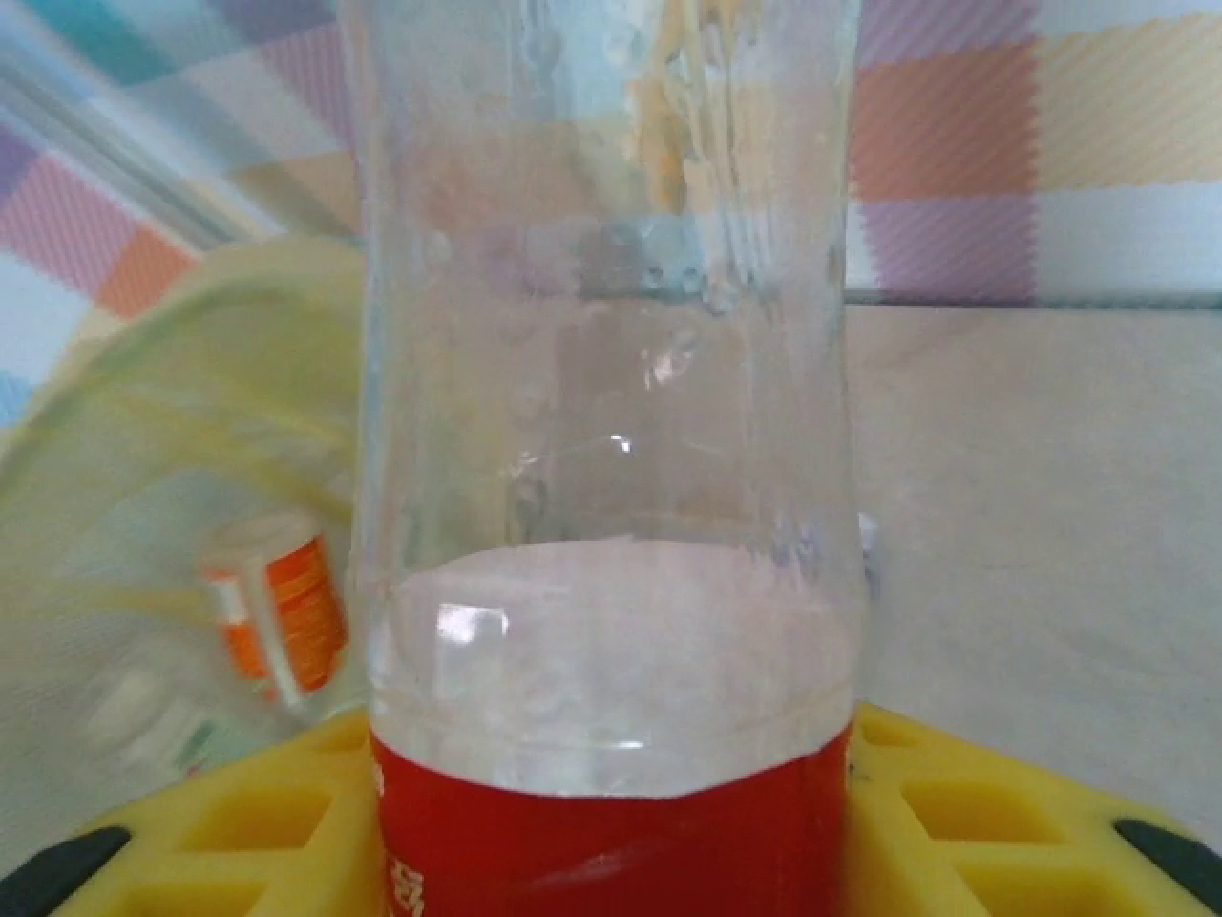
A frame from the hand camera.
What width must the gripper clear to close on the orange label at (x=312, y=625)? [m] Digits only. 0.03
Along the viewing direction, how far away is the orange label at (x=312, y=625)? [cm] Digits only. 37
